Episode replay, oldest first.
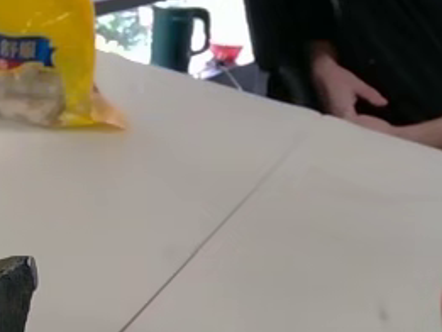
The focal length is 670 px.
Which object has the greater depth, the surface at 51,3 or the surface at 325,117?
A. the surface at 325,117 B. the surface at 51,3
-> A
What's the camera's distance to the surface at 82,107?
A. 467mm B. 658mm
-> B
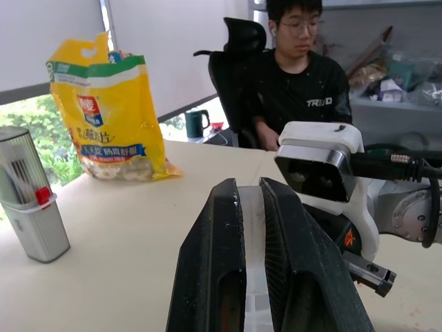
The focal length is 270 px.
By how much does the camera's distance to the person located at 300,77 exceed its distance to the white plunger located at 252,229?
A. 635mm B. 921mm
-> B
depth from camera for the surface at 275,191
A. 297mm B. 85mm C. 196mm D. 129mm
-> B
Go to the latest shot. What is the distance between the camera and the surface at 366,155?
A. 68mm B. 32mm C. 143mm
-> C
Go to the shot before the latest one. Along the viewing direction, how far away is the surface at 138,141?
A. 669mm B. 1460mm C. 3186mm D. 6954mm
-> A
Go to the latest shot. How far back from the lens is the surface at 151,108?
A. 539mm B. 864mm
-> A
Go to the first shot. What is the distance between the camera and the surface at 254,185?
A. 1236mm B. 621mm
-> B
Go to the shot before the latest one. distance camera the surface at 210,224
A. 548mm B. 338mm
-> A
